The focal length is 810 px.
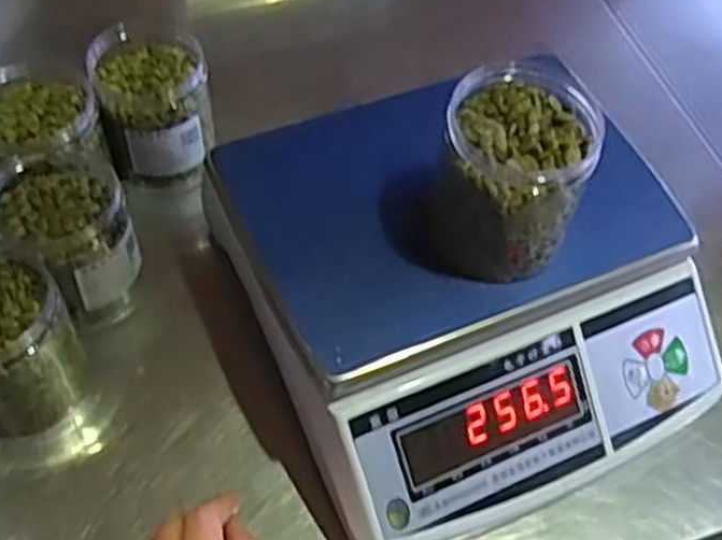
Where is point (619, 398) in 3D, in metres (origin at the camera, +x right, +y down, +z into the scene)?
(0.166, 0.082, 0.517)

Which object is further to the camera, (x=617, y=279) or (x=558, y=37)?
(x=558, y=37)

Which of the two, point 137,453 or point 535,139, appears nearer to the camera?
point 535,139

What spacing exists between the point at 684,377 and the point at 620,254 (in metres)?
0.096

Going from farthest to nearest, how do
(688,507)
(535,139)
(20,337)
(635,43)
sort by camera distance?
1. (635,43)
2. (688,507)
3. (20,337)
4. (535,139)

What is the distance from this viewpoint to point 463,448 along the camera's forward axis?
0.486 m

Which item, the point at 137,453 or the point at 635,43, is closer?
the point at 137,453

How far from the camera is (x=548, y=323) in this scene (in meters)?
0.494

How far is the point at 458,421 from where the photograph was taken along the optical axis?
48.4cm

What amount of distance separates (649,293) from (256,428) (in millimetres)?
274

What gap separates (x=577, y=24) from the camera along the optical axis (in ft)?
2.702

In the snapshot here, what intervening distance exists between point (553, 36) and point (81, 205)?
1.734ft

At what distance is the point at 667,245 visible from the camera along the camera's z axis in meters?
0.520

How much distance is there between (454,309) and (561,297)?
7.0cm

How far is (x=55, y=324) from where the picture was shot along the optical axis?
497 millimetres

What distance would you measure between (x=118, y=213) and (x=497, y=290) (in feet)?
0.828

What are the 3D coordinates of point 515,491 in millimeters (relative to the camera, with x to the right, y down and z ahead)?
(96, 137, 500)

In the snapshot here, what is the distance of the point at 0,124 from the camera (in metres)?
0.565

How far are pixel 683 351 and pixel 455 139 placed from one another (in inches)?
9.04

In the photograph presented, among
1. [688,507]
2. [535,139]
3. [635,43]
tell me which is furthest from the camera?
[635,43]

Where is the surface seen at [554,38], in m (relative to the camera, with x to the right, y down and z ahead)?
(0.203, -0.243, 0.836)

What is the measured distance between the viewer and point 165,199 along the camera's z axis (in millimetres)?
664

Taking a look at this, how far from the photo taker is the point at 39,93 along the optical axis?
583mm
